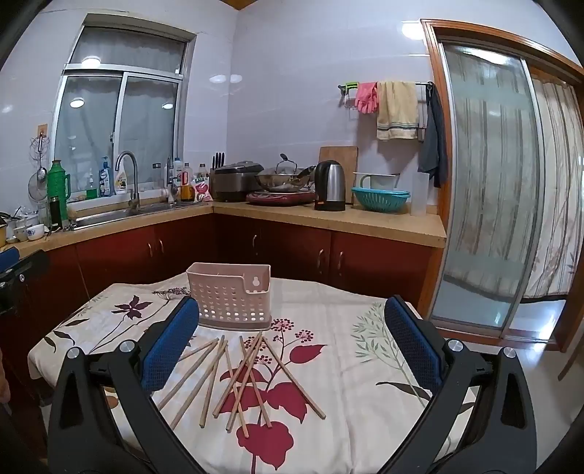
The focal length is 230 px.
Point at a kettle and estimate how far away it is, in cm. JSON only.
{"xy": [329, 175], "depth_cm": 96.3}
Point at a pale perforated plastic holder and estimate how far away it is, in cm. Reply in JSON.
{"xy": [232, 295], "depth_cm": 46.2}
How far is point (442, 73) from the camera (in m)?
0.81
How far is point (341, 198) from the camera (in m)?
1.01
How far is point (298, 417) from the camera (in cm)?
26.7
